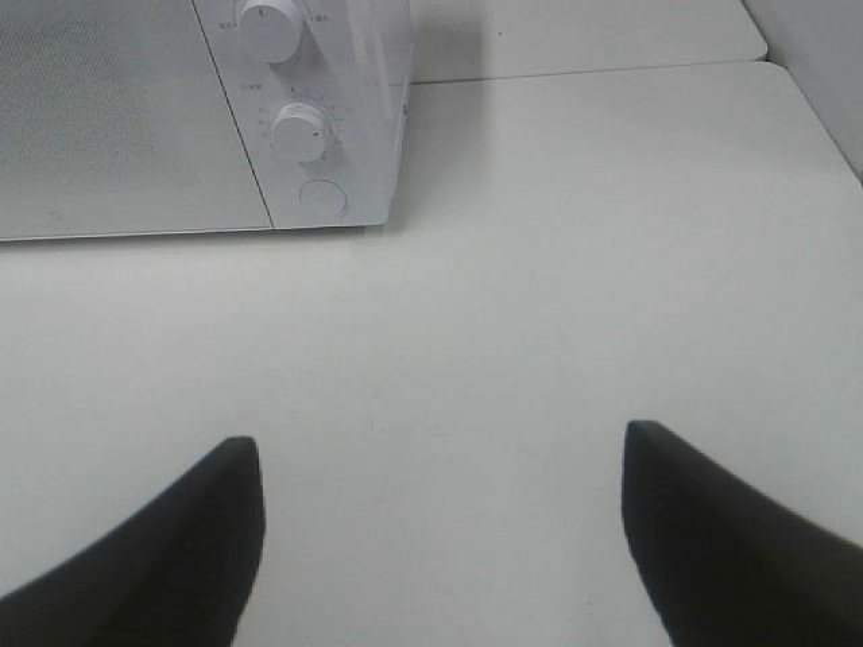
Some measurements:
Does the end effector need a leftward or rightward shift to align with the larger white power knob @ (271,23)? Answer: left
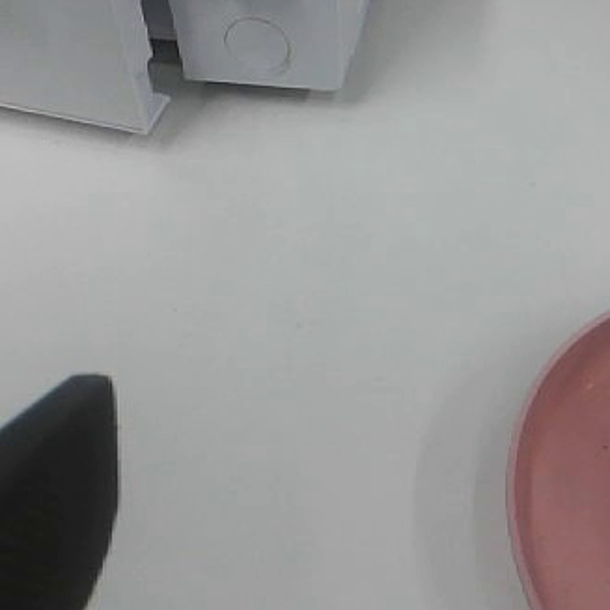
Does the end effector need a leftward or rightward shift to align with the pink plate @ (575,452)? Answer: right
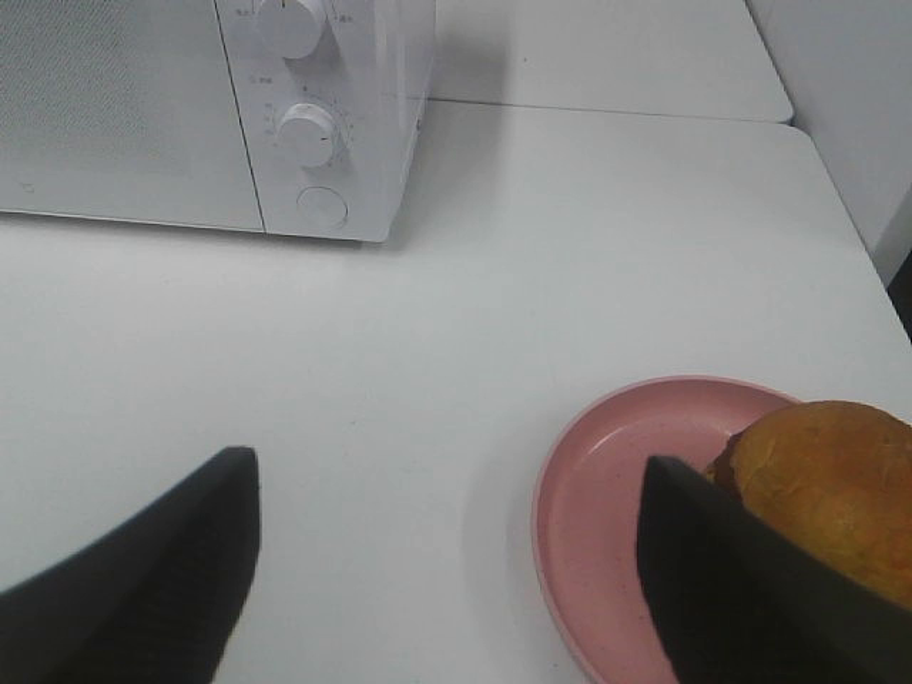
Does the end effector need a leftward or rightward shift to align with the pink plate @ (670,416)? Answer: right
